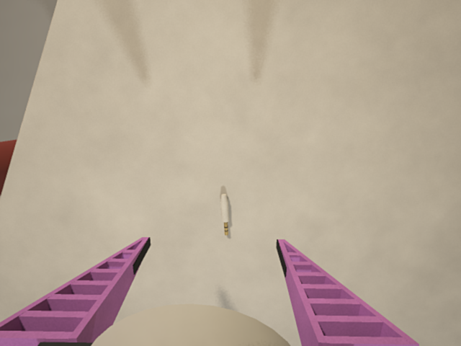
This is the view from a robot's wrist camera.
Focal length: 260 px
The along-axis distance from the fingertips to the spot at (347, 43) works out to eighty-five millimetres.
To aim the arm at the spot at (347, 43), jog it one hundred three millimetres to the right and one hundred twenty-six millimetres up.
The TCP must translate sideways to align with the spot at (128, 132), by seventy-six millimetres to the left.
